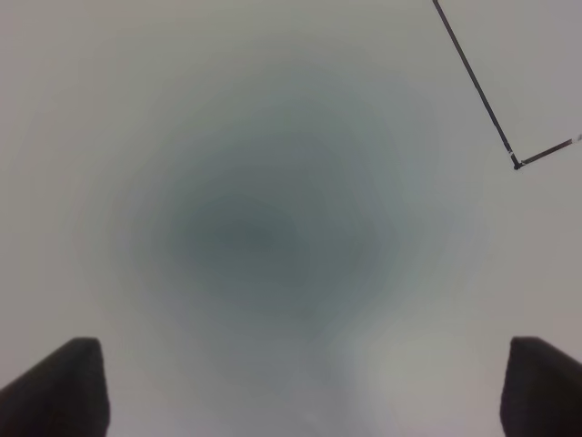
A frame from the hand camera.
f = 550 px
Q1. At what distance from the camera does the point at (265, 350) appear?
(A) 70 cm
(B) 25 cm
(C) 35 cm
(D) 50 cm
A1. C

Q2. How far would I have to move to get from the point at (128, 125) to the point at (426, 172) in a straight line?
(A) 20 cm
(B) 12 cm
A2. A

Q3. What's the depth of the point at (190, 370) in this frame?
(A) 55 cm
(B) 15 cm
(C) 23 cm
(D) 36 cm
A3. D

Q4. Straight-line distance, the point at (265, 350) to the point at (304, 315)?
(A) 26 cm
(B) 7 cm
(C) 3 cm
(D) 13 cm
A4. C

Q5. Let me check the distance from the point at (437, 282) to the point at (190, 370).
(A) 11 cm
(B) 17 cm
A5. B

Q6. Compute the depth of the point at (437, 282) in camera coordinates.
(A) 92 cm
(B) 35 cm
(C) 56 cm
A6. B

